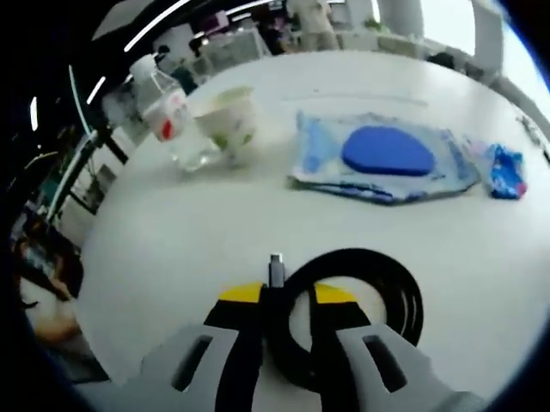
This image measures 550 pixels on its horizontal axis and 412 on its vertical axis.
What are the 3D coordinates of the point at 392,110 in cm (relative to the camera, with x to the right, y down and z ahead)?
(17.6, -15.3, 22.6)

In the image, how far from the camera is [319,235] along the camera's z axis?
145 mm

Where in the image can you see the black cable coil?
(370,292)

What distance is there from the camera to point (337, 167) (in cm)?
17.2

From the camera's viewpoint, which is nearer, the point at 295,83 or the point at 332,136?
the point at 332,136

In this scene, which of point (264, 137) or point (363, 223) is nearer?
point (363, 223)

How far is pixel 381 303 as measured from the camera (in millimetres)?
102

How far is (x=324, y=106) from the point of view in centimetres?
26.1

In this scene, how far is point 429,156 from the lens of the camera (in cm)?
14.8

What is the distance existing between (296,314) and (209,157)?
8.96 inches

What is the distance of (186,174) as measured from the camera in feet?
0.773

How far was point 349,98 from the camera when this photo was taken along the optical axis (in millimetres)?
265

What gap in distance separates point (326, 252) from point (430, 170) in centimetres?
14.1

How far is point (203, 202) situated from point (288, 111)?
19.7 cm

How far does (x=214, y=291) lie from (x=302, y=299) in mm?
74

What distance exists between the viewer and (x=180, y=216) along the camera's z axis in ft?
0.632

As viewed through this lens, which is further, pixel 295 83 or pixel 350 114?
pixel 295 83

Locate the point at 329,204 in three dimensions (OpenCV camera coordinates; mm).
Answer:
(41, 0, 159)
